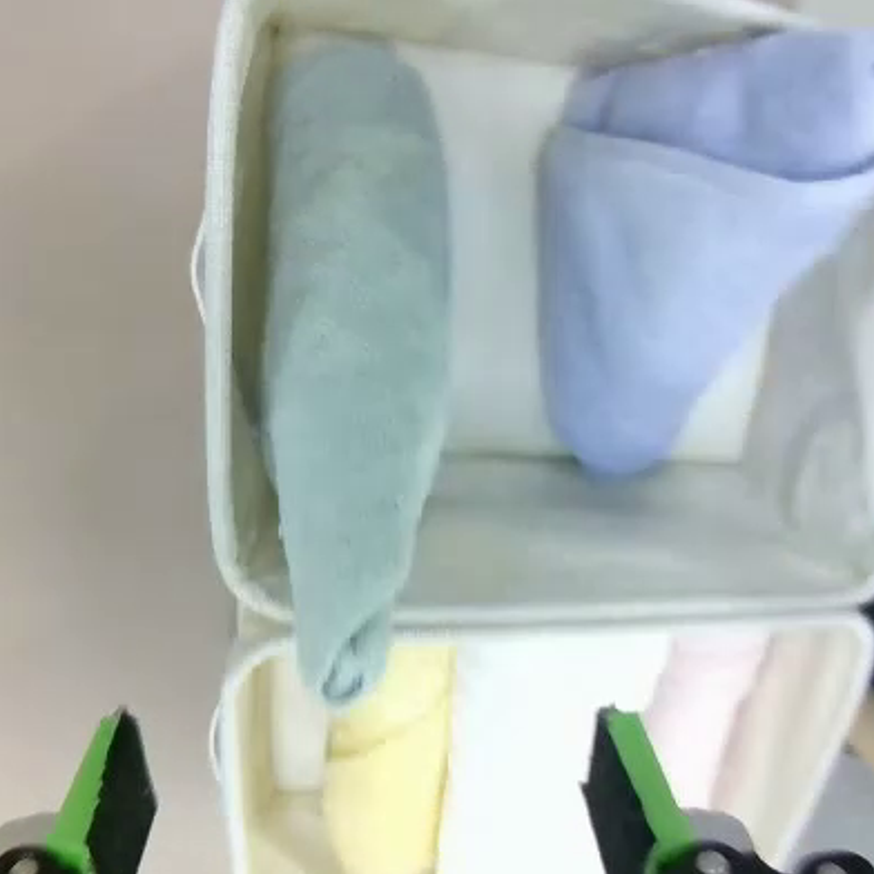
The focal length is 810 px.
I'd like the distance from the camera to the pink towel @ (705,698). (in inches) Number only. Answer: 15
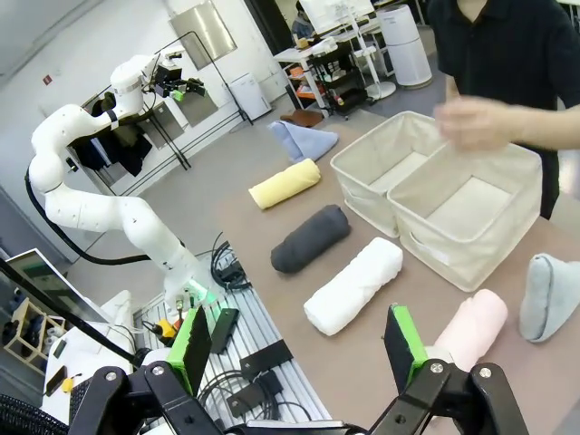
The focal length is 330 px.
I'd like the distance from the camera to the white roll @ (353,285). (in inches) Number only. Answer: 24
